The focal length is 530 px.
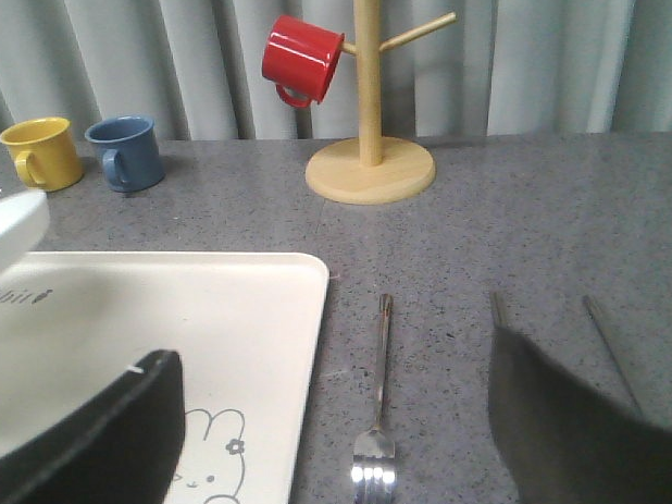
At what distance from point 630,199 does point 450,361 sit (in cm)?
28.6

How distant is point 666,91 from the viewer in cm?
63.1

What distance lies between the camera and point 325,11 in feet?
2.045

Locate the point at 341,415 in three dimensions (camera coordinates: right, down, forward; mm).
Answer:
(4, 105, 349)

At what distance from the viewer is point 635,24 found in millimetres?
597

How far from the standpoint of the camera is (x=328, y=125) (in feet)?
2.302

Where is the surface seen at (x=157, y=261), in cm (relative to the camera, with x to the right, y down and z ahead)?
(-16.3, 0.9, 48.6)

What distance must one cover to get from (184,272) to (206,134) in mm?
303

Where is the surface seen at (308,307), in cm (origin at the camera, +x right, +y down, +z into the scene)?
(-2.2, 4.4, 42.9)

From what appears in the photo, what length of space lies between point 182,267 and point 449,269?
0.237 m

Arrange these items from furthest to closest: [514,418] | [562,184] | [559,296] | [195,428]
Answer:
[562,184], [559,296], [195,428], [514,418]

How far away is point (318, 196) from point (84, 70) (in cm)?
39.6

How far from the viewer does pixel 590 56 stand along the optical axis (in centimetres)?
61.3

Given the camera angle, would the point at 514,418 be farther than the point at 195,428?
No

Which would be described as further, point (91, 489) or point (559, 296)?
point (559, 296)

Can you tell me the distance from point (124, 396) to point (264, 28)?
24.39 inches

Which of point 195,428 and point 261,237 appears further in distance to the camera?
point 261,237

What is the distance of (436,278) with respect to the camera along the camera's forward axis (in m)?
0.453

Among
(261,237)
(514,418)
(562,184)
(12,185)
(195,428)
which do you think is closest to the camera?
(514,418)

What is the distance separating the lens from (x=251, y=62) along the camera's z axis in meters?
0.661

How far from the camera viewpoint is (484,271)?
455 millimetres

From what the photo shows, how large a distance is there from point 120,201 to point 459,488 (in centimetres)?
46.1

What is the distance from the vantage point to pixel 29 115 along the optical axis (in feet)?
2.439
